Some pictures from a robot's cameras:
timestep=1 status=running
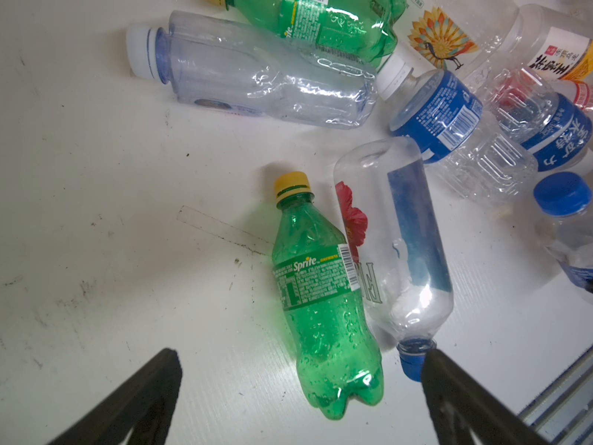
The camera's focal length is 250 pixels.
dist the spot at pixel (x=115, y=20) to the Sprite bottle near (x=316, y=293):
25.6 cm
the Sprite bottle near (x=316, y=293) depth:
16.3 cm
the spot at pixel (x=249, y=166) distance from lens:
21.7 cm
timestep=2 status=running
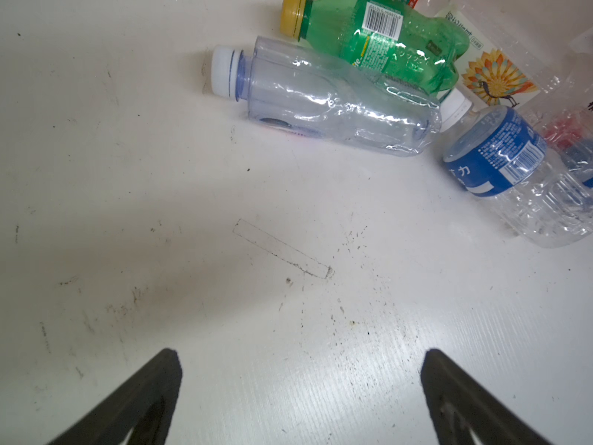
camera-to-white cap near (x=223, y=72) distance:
17.8 cm
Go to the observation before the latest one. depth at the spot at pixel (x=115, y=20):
20.3 cm
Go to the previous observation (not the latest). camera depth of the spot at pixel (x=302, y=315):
16.5 cm
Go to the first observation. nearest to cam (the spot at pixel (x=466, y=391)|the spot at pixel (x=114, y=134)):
the spot at pixel (x=466, y=391)
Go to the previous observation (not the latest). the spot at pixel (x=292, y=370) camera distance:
21.3 cm
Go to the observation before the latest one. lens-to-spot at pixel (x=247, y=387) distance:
20.4 cm
